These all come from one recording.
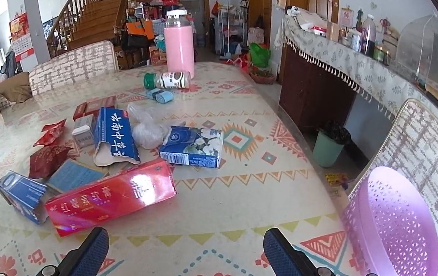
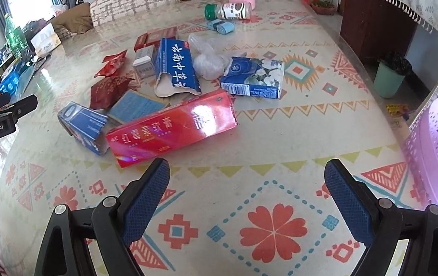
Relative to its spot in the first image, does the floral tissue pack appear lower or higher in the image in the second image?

Higher

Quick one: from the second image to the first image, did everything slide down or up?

Down

